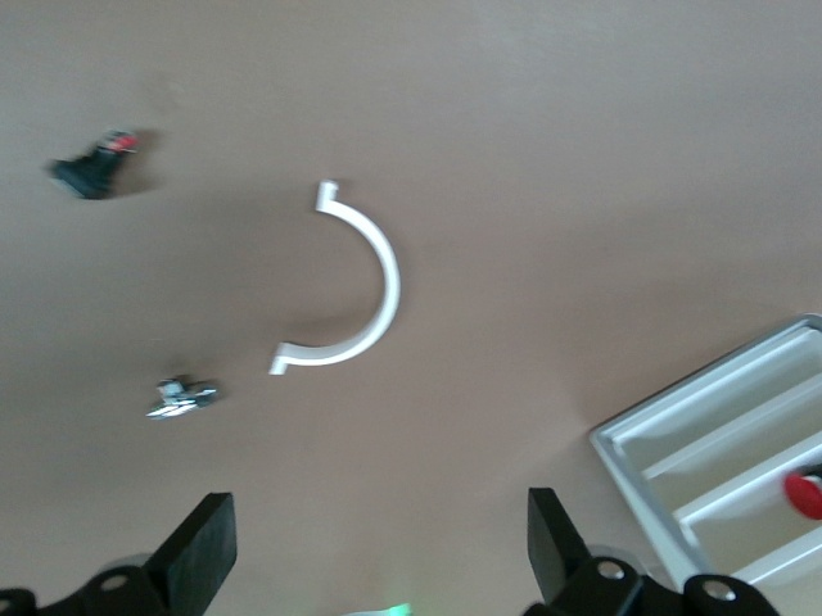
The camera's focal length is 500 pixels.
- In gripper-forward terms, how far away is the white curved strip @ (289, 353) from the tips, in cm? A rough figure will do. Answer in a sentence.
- Only counting the approach direction, the white curved strip @ (289, 353) is forward of the fingertip plane by 32 cm.
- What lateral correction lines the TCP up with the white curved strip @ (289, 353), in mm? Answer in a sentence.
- The TCP must translate sideways to align with the white curved strip @ (289, 353), by 113 mm left.
